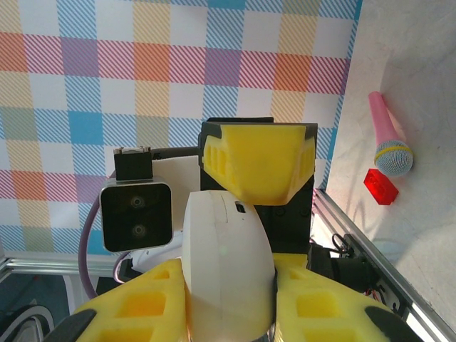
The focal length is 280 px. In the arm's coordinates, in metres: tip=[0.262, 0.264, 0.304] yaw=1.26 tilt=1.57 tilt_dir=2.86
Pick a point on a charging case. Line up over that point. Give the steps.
Charging case: pixel (226, 249)
Spot straight below the gripper: right of the image
Error right in the image ≈ 0.018 m (as if seen from straight overhead; perspective puts the point's pixel left of the landing spot)
Error up in the image ≈ -0.006 m
Image right, in the arm's axes = (cos(yaw), sin(yaw)) = (cos(1.26), sin(1.26)) = (0.306, 0.952)
Image up, in the arm's axes = (-sin(yaw), cos(yaw)) = (-0.952, 0.306)
Move = error right · image right + error up · image up = 0.018 · (0.306, 0.952) + (-0.006) · (-0.952, 0.306) = (0.011, 0.015) m
New position = tip + move = (0.262, 0.264) + (0.011, 0.015) = (0.273, 0.279) m
Length of the move = √(0.011² + 0.015²) = 0.019 m
Lined up already (within 0.02 m)? 0.019 < 0.02, so yes
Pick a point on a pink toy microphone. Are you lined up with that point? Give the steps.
Pink toy microphone: pixel (388, 142)
Spot straight below the gripper: right of the image
Error right in the image ≈ -0.059 m
Error up in the image ≈ 0.328 m
Image right, in the arm's axes = (cos(yaw), sin(yaw)) = (cos(1.26), sin(1.26)) = (0.306, 0.952)
Image up, in the arm's axes = (-sin(yaw), cos(yaw)) = (-0.952, 0.306)
Move = error right · image right + error up · image up = -0.059 · (0.306, 0.952) + 0.328 · (-0.952, 0.306) = (-0.330, 0.044) m
New position = tip + move = (0.262, 0.264) + (-0.330, 0.044) = (-0.068, 0.308) m
Length of the move = √((-0.330)² + 0.044²) = 0.333 m
Lined up (within 0.02 m)? 0.333 ≥ 0.02, so no
